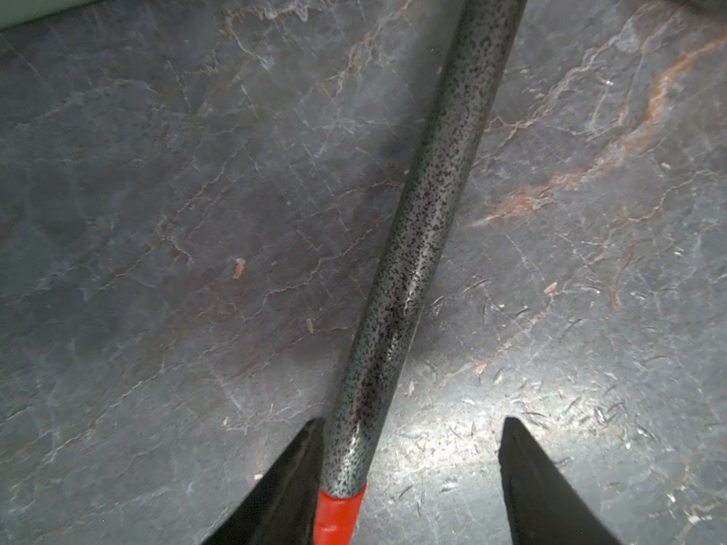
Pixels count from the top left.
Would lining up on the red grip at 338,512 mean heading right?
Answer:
no
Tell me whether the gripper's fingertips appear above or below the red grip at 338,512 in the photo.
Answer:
above
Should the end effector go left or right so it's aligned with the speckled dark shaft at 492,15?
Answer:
right
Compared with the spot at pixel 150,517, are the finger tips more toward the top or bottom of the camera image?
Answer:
top
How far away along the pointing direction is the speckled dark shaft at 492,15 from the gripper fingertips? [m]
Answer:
0.078 m
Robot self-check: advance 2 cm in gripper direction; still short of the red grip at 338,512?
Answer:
no
